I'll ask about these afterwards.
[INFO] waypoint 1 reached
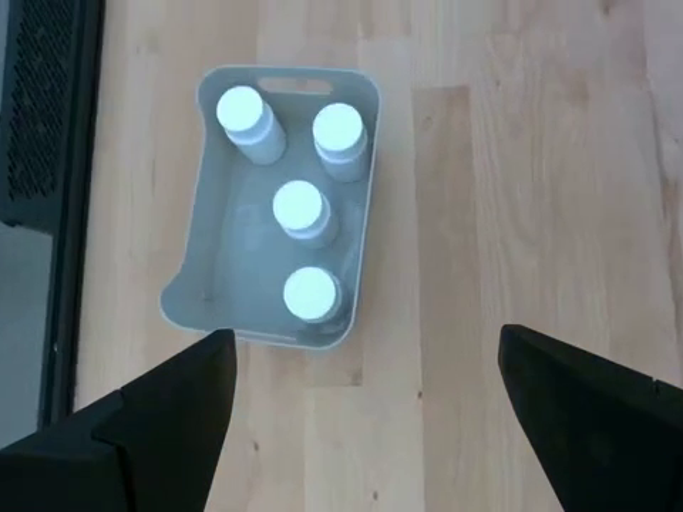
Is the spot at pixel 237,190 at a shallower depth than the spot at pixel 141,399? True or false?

False.

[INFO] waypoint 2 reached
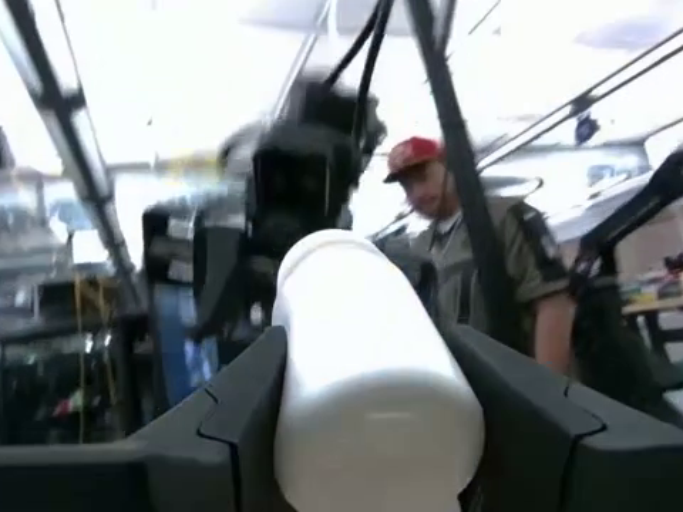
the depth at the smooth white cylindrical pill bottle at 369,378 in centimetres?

About 7.5 centimeters.

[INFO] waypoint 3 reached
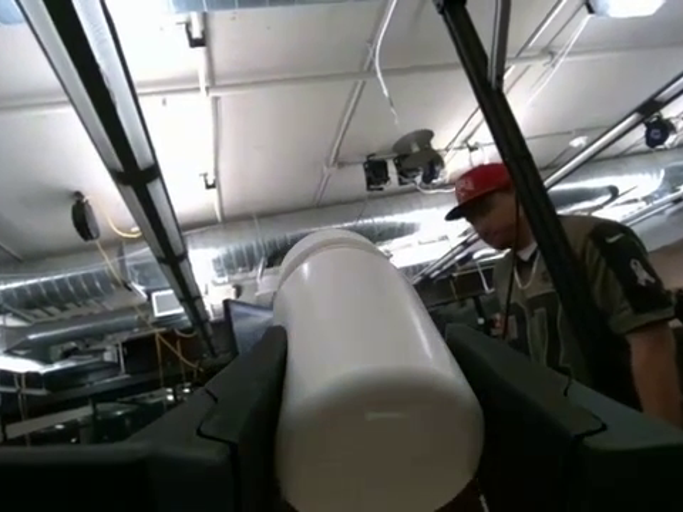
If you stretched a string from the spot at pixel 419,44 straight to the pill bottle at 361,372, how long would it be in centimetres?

About 335.9 centimeters.

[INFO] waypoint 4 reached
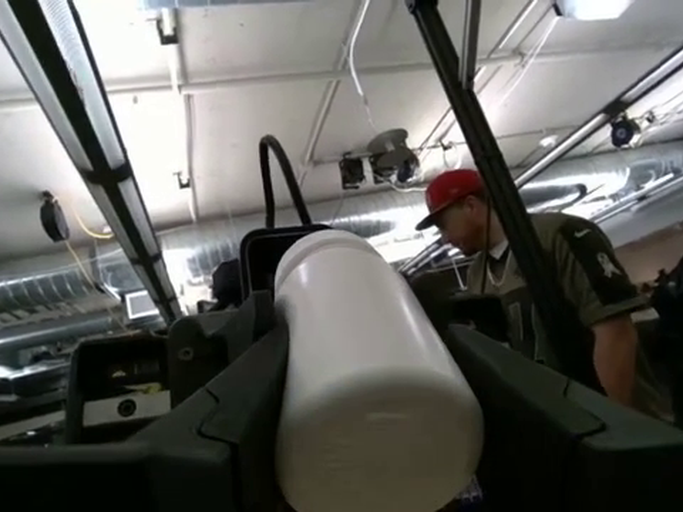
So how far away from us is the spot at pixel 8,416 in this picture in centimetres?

About 544.4 centimeters.

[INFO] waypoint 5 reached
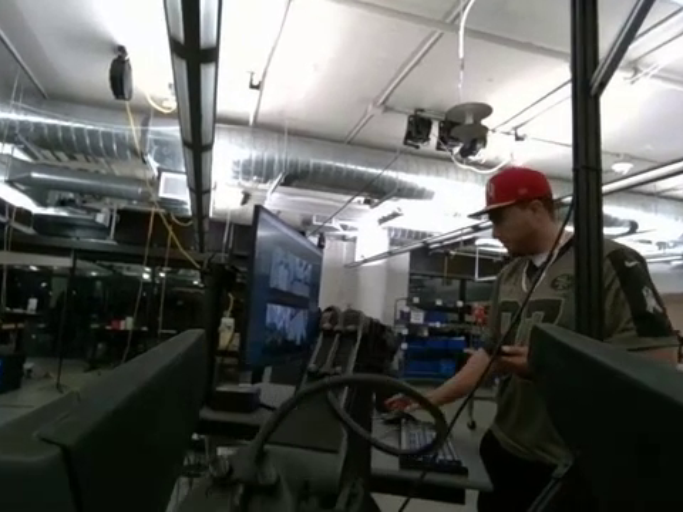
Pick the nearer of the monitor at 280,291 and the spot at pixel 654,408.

The spot at pixel 654,408.

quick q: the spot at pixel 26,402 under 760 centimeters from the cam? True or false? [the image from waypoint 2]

True.

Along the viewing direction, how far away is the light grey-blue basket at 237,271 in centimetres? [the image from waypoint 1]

About 39.3 centimeters.

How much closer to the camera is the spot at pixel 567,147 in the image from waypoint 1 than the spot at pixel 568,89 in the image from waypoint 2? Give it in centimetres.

390.2 centimeters.

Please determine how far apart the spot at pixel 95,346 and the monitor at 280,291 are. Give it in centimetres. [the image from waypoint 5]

About 519.9 centimeters.

